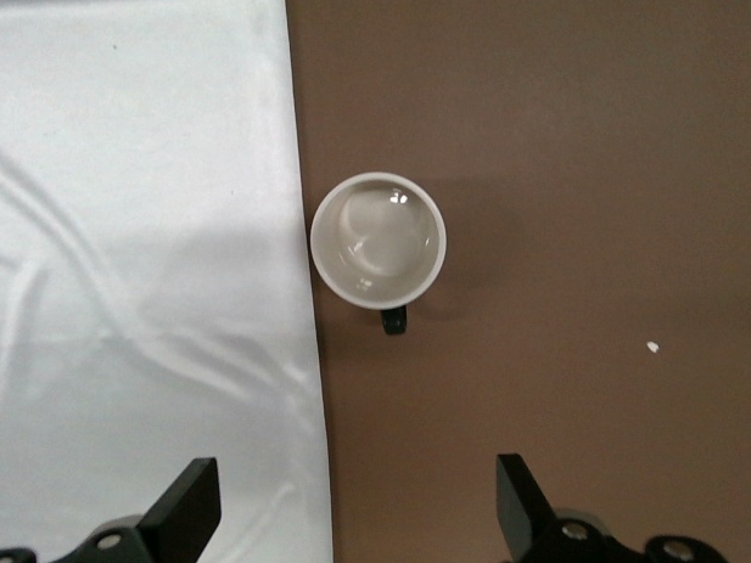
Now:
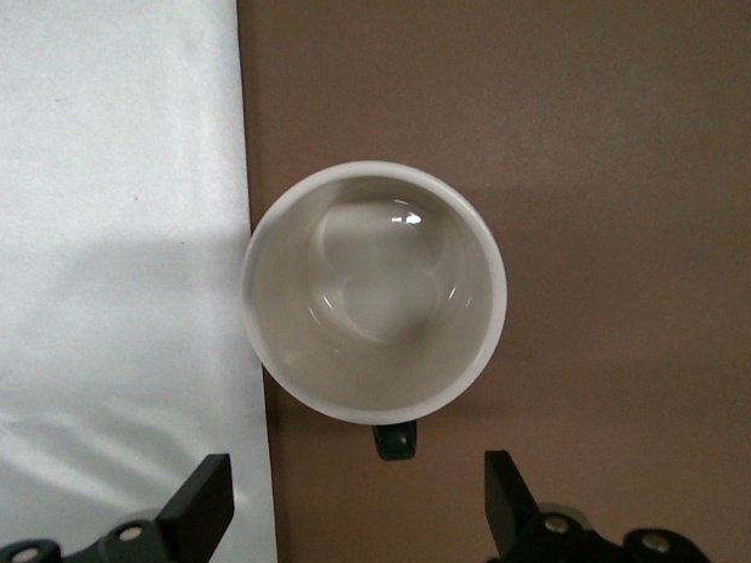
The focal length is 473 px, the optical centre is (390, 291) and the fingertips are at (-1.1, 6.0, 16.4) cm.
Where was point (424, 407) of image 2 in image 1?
[406, 299]
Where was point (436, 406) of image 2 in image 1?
[414, 296]
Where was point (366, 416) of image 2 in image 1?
[377, 304]
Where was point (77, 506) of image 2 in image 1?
[197, 389]
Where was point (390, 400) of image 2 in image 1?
[389, 296]
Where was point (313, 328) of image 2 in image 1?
[343, 267]
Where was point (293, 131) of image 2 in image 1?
[328, 149]
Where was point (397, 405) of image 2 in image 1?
[392, 298]
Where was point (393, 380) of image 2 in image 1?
[392, 289]
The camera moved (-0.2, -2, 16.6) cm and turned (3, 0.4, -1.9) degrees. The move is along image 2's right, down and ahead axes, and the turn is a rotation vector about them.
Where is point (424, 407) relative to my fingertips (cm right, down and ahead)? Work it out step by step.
In image 1: (406, 299)
Lens distortion: small
Corrected for the turn = (406, 299) rotated by (-3, -0.4, 1.9) degrees = (402, 324)
Parallax in y = 324 - 407 = -83 px
Pixels from centre = 324 - 291 = 33 px
Depth = (focal length * move down - pixels from centre * move ahead) / parallax = (473 * (-2) - 33 * 16.6) / (-83) = (-946 - 547.8) / (-83) = -1493.8 / (-83) = 18.0 cm
Right of the camera = (x - centre x) * depth / focal length = (424 - 390) * 18.0 / 473 = 1.3 cm
Down from the camera = (y - centre y) * depth / focal length = (407 - 291) * 18.0 / 473 = 4.4 cm
From the fingertips = (right, down, depth) - fingertips = (1.3, 4.4, 18.0) - (-1.1, 6.0, 16.4) = (2.4, -1.6, 1.6) cm
Would the fingertips close on that exact spot? no
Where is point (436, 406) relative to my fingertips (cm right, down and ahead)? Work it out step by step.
In image 1: (414, 296)
Lens distortion: small
Corrected for the turn = (414, 296) rotated by (-3, -0.4, 1.9) degrees = (410, 322)
Parallax in y = 322 - 406 = -84 px
Pixels from centre = 322 - 291 = 31 px
Depth = (focal length * move down - pixels from centre * move ahead) / parallax = (473 * (-2) - 31 * 16.6) / (-84) = (-946 - 514.6) / (-84) = -1460.6 / (-84) = 17.4 cm
Right of the camera = (x - centre x) * depth / focal length = (436 - 390) * 17.4 / 473 = 1.7 cm
Down from the camera = (y - centre y) * depth / focal length = (406 - 291) * 17.4 / 473 = 4.2 cm
From the fingertips = (right, down, depth) - fingertips = (1.7, 4.2, 17.4) - (-1.1, 6.0, 16.4) = (2.8, -1.8, 1.0) cm
Would the fingertips close on that exact spot? maybe
